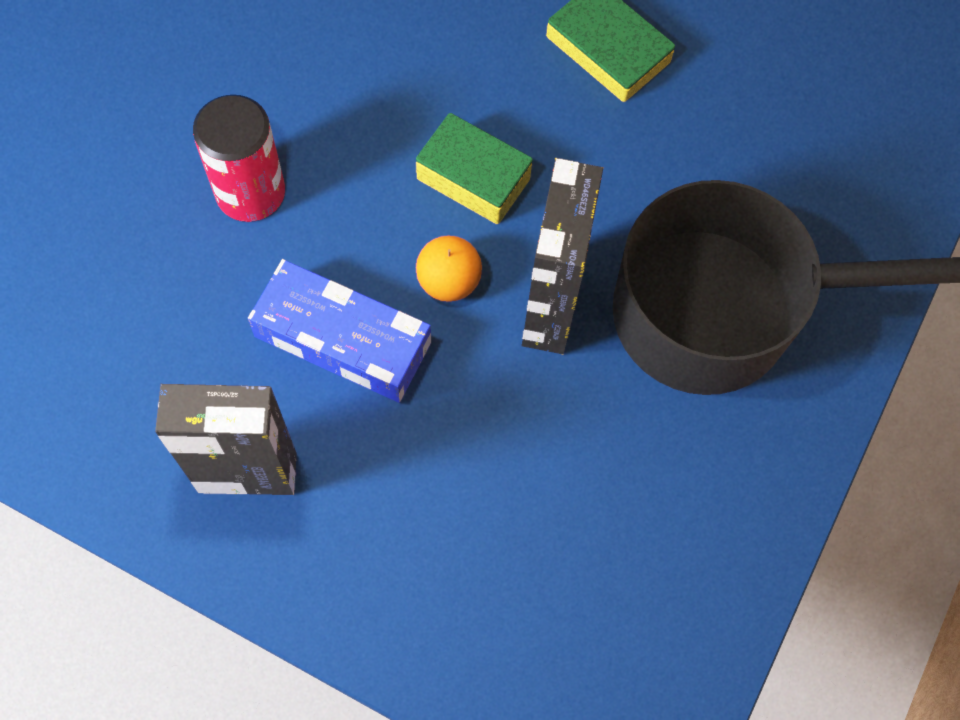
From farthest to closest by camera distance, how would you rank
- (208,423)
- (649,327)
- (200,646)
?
(200,646) → (649,327) → (208,423)

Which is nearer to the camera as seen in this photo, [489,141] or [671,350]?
[671,350]

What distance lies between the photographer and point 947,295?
1904mm

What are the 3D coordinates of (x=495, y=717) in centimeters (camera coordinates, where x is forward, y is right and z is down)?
(103.7, 1.3, 29.3)

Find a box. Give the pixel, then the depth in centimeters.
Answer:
(561, 254), 97.9 centimeters

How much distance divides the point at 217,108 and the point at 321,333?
214 millimetres

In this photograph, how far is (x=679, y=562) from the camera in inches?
42.78

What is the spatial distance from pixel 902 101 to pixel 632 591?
22.40 inches

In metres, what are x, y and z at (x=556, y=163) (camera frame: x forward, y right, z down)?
(1.008, 0.061, -0.157)

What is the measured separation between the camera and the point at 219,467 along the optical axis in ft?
3.346

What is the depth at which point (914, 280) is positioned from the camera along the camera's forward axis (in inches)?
42.29

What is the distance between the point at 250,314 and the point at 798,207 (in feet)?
1.733

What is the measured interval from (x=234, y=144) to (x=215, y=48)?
22.4 cm

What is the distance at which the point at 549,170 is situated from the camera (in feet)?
4.003

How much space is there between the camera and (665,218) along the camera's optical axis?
115.2 centimetres

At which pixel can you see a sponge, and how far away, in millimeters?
(473, 168), 1174 millimeters

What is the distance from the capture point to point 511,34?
1274mm

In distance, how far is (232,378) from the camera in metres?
1.136

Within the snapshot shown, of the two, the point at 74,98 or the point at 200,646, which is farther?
the point at 200,646
